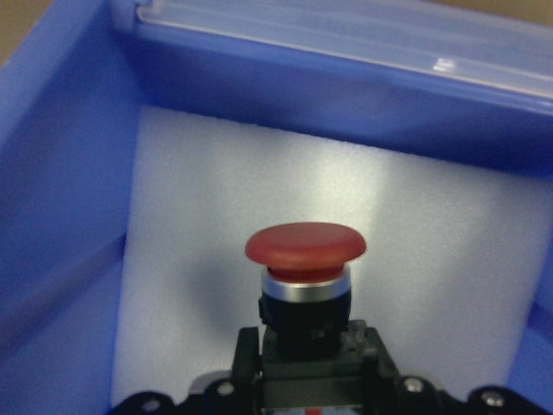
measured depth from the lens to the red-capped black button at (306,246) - 13 centimetres
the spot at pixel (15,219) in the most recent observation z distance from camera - 10 centimetres
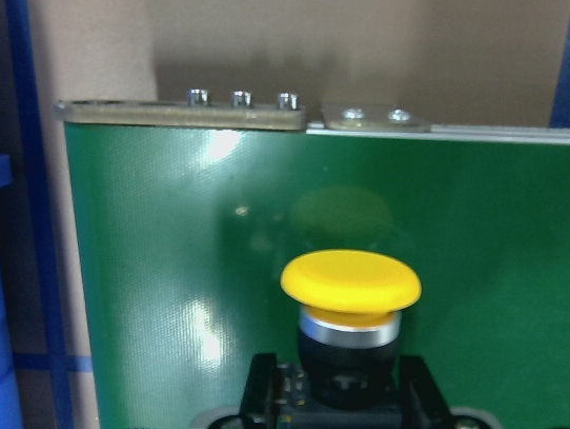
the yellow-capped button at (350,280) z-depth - 14 centimetres
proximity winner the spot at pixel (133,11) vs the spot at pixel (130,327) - the spot at pixel (130,327)
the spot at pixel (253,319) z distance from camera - 18 centimetres
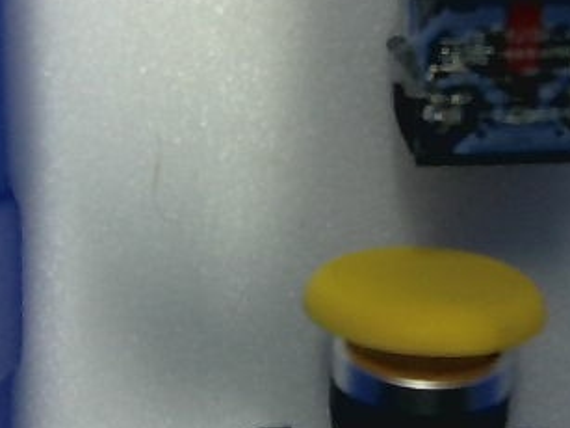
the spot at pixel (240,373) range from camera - 17 centimetres
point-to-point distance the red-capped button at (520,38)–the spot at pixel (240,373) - 8 centimetres
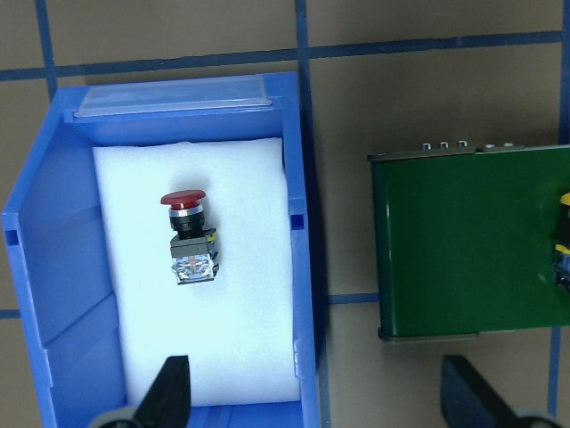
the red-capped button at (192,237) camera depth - 35 centimetres
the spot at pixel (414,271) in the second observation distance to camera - 17 centimetres
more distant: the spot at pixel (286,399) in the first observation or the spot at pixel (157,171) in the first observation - the spot at pixel (157,171) in the first observation
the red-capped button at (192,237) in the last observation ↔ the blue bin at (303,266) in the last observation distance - 12 centimetres
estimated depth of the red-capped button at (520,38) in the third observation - 12 centimetres
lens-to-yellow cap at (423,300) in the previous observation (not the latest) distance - 13 centimetres
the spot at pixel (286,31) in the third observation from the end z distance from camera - 21 centimetres
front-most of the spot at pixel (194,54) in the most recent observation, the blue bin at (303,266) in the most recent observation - the blue bin at (303,266) in the most recent observation
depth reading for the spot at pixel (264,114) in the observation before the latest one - 16 centimetres
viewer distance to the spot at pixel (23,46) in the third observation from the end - 22 centimetres
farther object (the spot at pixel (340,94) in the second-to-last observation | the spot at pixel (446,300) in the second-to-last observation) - the spot at pixel (340,94) in the second-to-last observation
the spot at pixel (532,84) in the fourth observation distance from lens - 38 centimetres
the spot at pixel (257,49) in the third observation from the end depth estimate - 21 centimetres
